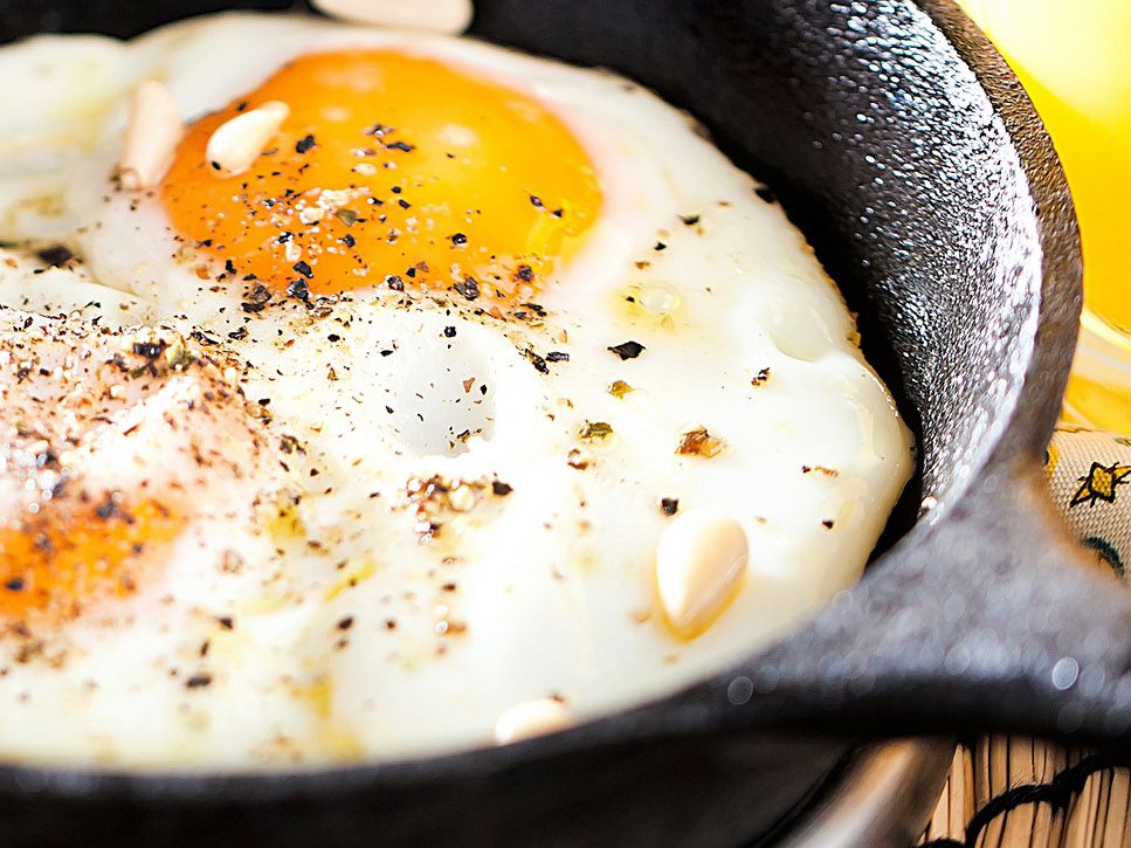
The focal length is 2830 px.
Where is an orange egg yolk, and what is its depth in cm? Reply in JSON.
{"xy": [388, 184], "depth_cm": 24.1}
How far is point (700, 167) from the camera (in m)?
0.253
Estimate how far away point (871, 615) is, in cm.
18.1
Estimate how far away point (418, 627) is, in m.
0.205
